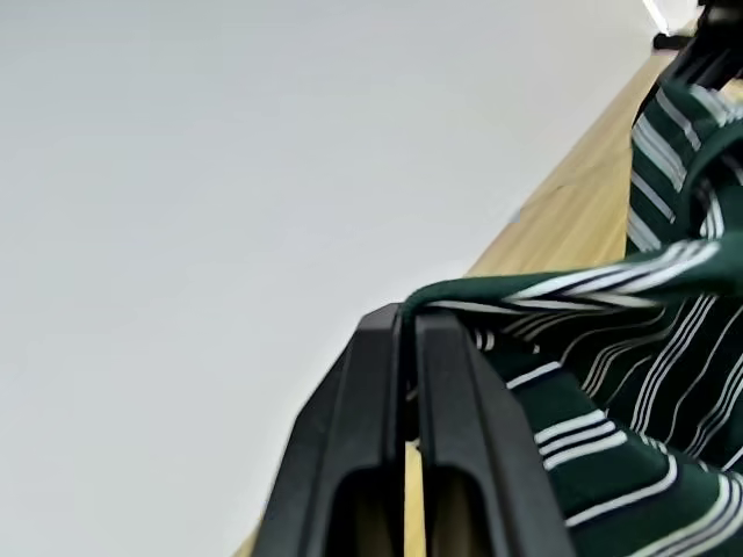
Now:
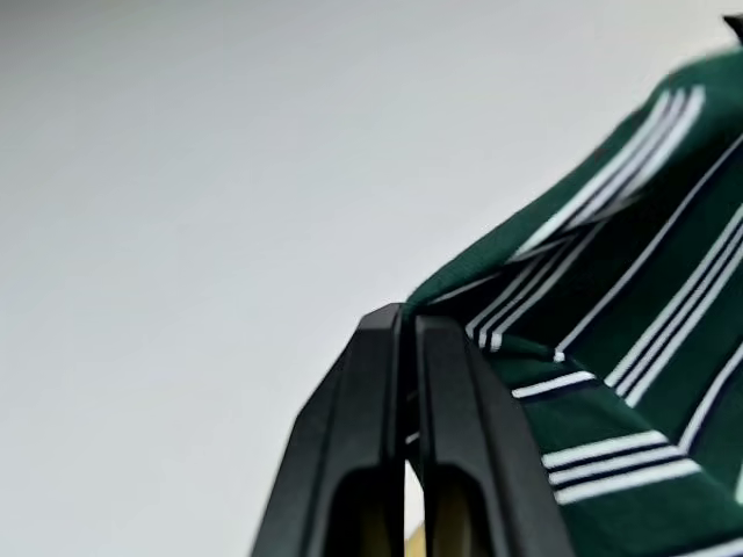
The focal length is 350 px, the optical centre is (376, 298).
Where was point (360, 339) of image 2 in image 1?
on the gripper
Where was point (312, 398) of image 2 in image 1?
on the gripper
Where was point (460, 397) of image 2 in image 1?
on the gripper
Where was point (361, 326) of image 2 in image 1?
on the gripper
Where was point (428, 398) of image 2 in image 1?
on the gripper
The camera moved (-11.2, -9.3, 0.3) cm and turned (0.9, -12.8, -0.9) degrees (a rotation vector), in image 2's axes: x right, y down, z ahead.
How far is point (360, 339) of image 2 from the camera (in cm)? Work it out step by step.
Match in image 1: it moves with the camera, so can't triangulate
Depth by eye ≈ 7.4 cm
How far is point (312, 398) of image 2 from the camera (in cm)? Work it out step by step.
Match in image 1: it moves with the camera, so can't triangulate
Depth by eye ≈ 6.3 cm
